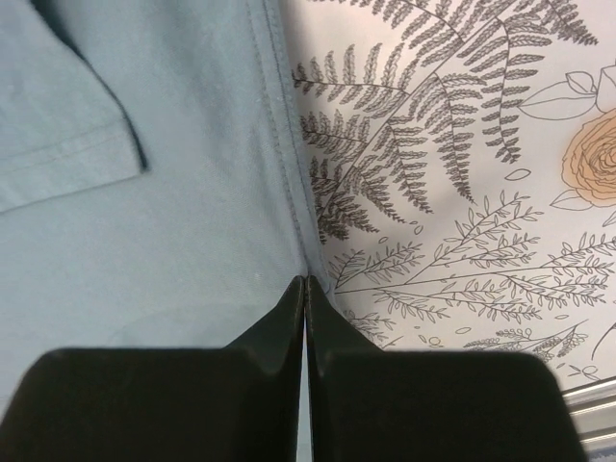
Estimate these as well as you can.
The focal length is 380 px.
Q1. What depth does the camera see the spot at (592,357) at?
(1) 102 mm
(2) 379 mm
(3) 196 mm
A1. 3

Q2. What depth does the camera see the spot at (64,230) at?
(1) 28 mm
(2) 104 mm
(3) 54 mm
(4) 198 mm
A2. 4

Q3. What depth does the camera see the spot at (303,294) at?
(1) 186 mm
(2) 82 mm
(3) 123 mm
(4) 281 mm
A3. 3

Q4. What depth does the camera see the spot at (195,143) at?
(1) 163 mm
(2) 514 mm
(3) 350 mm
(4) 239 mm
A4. 1

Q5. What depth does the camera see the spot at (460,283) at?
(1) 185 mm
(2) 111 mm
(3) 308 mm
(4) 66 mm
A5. 1

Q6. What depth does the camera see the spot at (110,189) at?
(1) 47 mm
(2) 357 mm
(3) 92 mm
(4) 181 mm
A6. 4

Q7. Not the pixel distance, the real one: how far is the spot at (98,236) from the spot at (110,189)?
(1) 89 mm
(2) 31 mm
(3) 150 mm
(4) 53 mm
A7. 2

